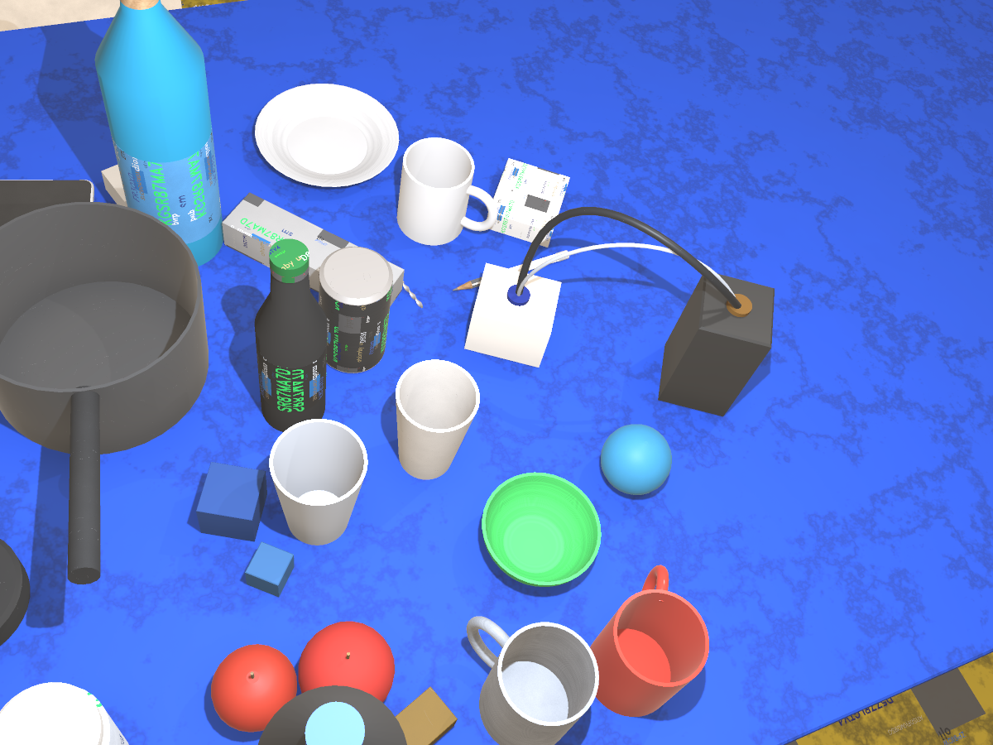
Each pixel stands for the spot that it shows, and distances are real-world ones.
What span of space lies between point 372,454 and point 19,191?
0.46 m

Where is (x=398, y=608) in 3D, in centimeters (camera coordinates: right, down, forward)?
(-8.5, 20.4, 86.7)

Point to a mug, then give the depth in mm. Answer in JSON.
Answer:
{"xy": [650, 648], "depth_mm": 879}

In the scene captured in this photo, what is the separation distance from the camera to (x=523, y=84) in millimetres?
1244

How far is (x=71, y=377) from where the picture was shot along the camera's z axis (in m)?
0.93

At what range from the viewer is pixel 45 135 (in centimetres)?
108.3

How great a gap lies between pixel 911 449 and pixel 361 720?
734mm

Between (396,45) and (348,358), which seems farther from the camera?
(396,45)

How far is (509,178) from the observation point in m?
1.12

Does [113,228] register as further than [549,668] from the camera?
Yes

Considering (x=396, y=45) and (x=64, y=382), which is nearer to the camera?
(x=64, y=382)

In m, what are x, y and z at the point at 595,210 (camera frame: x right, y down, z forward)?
(0.086, -0.141, 0.874)

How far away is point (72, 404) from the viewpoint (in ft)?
2.62

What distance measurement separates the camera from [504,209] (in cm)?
109.3

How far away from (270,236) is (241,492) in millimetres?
289

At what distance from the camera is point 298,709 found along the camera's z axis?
0.56 meters

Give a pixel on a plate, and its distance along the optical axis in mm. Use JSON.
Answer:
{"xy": [327, 135], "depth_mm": 1142}

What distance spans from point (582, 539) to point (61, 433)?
0.46 meters

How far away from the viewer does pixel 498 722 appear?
78.4 centimetres
